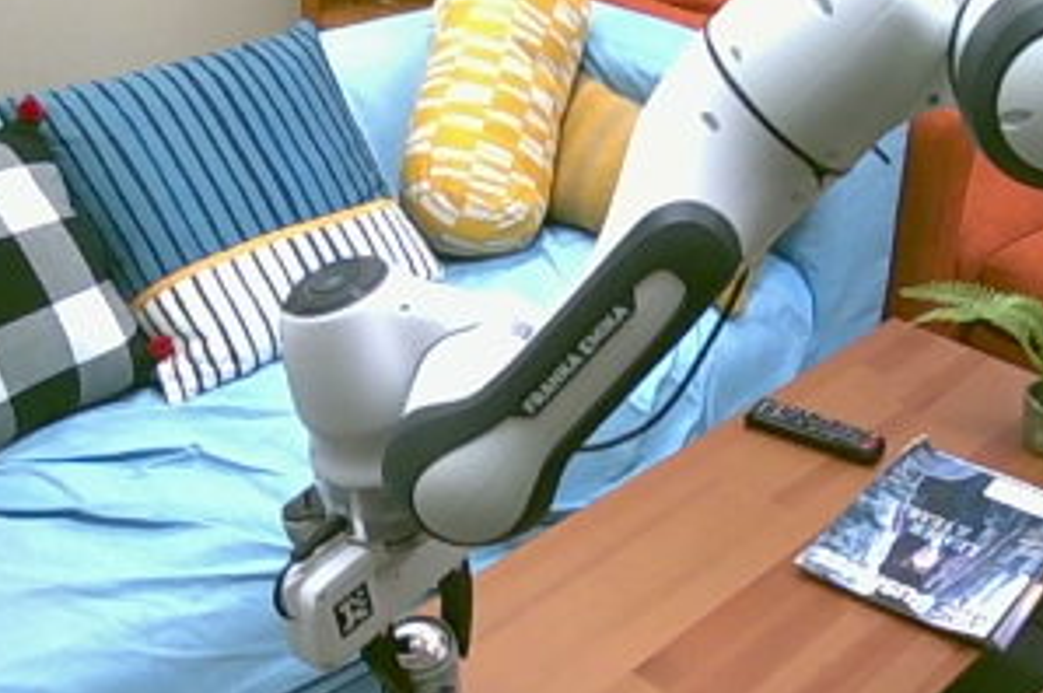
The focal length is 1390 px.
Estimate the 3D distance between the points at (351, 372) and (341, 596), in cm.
16.4
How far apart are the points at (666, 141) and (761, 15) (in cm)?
8.0
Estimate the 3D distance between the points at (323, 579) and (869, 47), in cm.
47.3
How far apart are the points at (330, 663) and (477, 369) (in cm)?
24.8
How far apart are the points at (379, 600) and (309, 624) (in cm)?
5.9
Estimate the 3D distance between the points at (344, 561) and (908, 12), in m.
0.489
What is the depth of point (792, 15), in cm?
70.5
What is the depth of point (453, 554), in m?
1.003
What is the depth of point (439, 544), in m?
0.986
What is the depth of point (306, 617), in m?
0.906
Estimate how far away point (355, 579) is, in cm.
92.4
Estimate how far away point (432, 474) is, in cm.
78.2
